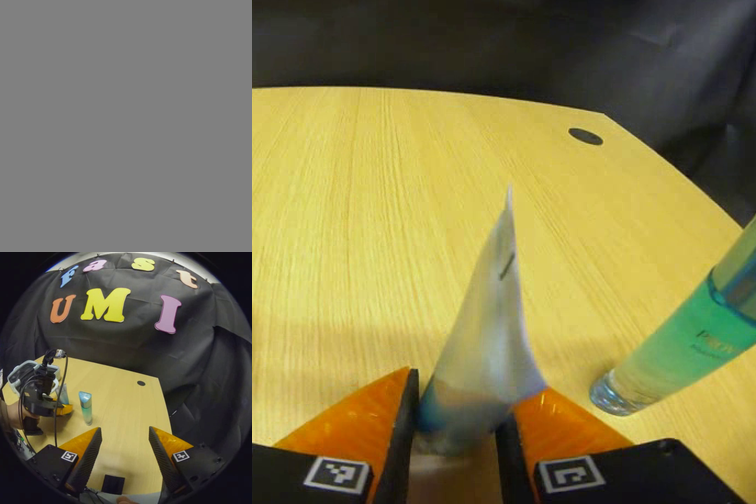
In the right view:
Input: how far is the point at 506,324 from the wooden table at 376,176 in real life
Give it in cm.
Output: ~23.7 centimeters
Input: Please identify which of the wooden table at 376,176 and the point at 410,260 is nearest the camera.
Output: the point at 410,260
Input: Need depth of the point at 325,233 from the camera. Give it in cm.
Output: ~21.8 centimeters
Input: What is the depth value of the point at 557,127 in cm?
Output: ~48.5 centimeters
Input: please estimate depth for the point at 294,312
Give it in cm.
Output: ~16.8 centimeters
